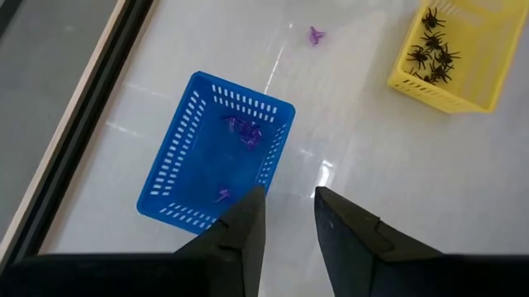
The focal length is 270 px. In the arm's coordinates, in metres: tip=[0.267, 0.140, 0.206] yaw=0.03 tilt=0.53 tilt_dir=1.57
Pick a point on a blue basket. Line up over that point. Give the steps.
Blue basket: at (204, 162)
Going straight down, the gripper lands at: (273, 199)
Gap right in the picture ≈ -0.081 m
Gap up in the picture ≈ 0.043 m
Picture right, in the arm's axes = (cos(yaw), sin(yaw)) = (cos(0.03), sin(0.03)) = (1.000, 0.030)
Picture up, in the arm's axes = (-sin(yaw), cos(yaw)) = (-0.030, 1.000)
Move = gap right × picture right + gap up × picture up = -0.081 × (1.000, 0.030) + 0.043 × (-0.030, 1.000) = (-0.082, 0.041) m
Target = tip + move = (0.267, 0.140) + (-0.082, 0.041) = (0.185, 0.181) m
Distance to move = √((-0.082)² + 0.041²) = 0.092 m
Lined up to begin with (within 0.02 m)? 0.092 ≥ 0.02, so no
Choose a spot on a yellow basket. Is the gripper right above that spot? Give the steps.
Yellow basket: at (483, 24)
Going straight down, the gripper lands at: (273, 199)
Gap right in the picture ≈ 0.271 m
Gap up in the picture ≈ 0.218 m
Picture right, in the arm's axes = (cos(yaw), sin(yaw)) = (cos(0.03), sin(0.03)) = (1.000, 0.030)
Picture up, in the arm's axes = (-sin(yaw), cos(yaw)) = (-0.030, 1.000)
Move = gap right × picture right + gap up × picture up = 0.271 × (1.000, 0.030) + 0.218 × (-0.030, 1.000) = (0.264, 0.226) m
Target = tip + move = (0.267, 0.140) + (0.264, 0.226) = (0.531, 0.366) m
Distance to move = √(0.264² + 0.226²) = 0.348 m
Lined up (within 0.02 m)? 0.348 ≥ 0.02, so no
